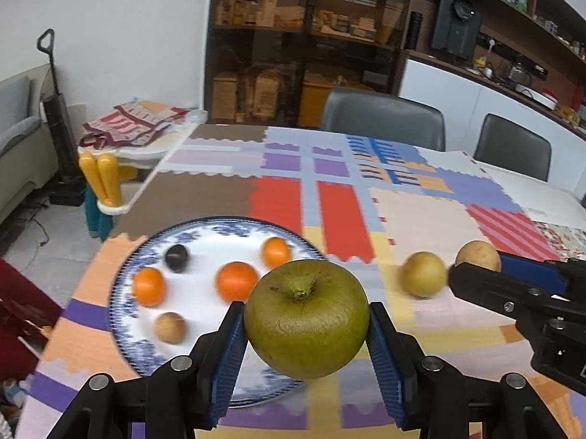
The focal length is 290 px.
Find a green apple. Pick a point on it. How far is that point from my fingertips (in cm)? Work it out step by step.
Where the fingertips would meet: at (305, 310), depth ≈ 13.1 cm
Green apple: at (305, 315), depth ≈ 9.5 cm
Ahead = object depth - fingertip depth = 9.5 - 13.1 = -3.6 cm
Right of the fingertips ≈ 0.0 cm
Down from the fingertips ≈ -0.8 cm
Distance = √(ahead² + right² + down²) = √((-3.6)² + 0.0² + (-0.8)²) = 3.7 cm
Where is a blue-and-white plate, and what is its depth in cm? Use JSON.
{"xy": [220, 240], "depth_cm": 31.3}
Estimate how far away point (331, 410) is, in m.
0.192
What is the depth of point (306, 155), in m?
0.535
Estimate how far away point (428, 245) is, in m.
0.370
